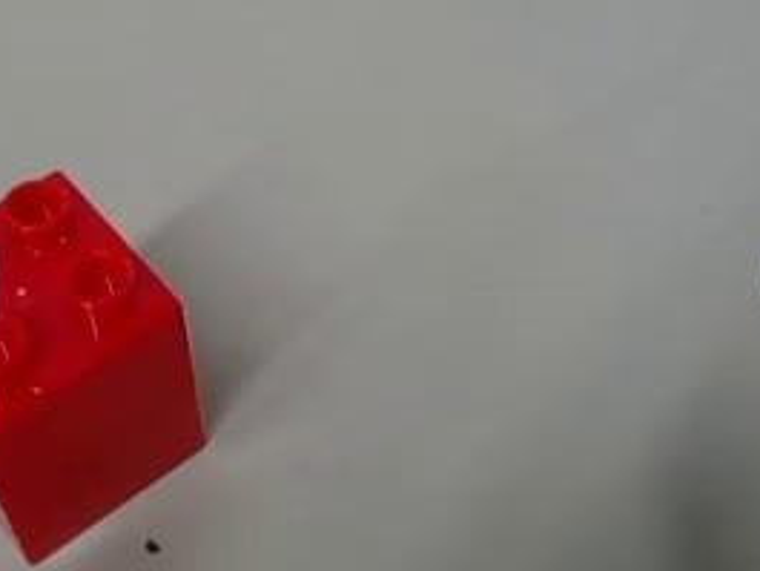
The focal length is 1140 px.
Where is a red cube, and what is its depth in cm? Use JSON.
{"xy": [87, 414], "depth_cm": 13.1}
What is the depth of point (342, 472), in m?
0.15
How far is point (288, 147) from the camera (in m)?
0.19
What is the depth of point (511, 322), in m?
0.17
